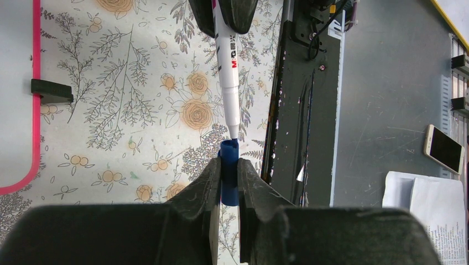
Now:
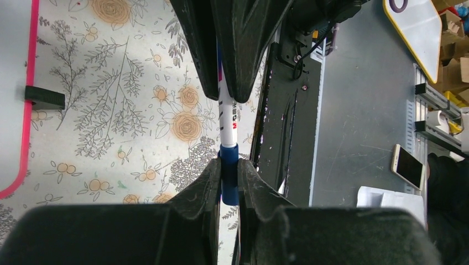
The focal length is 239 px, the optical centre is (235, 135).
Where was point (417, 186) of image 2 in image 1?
[455, 170]
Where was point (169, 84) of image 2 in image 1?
[177, 72]
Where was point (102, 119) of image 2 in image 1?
[111, 110]
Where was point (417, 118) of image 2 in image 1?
[454, 95]
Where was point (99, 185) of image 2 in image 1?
[112, 176]
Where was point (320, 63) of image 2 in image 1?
[339, 40]
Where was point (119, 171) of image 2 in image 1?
[130, 162]
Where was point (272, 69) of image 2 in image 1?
[286, 50]
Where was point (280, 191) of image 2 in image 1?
[298, 180]
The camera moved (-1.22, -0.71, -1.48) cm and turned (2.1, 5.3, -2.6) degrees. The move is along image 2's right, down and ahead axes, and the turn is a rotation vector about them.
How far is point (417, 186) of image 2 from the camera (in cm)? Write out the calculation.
In image 1: (455, 170)
Lens distortion: small
Without the rotation = (455, 170) rotated by (-2.1, -5.3, 2.6) degrees = (417, 185)
Shift in y = 185 - 186 = -1 px, too small to triangulate
Estimated depth ≈ 62.4 cm
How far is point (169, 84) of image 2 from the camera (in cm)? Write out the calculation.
In image 1: (177, 72)
Lens distortion: small
Without the rotation = (177, 72) rotated by (-2.1, -5.3, 2.6) degrees = (156, 77)
Shift in x = 156 - 169 = -13 px
Pixels from centre = 156 - 235 = -79 px
Depth = (focal length · move right - pixels from centre · move ahead) / shift = (239 · (-1.22) - (-79) · (-1.48)) / (-13) = (-291.58 - 116.92) / (-13) = -408.5 / (-13) = 31.4 cm
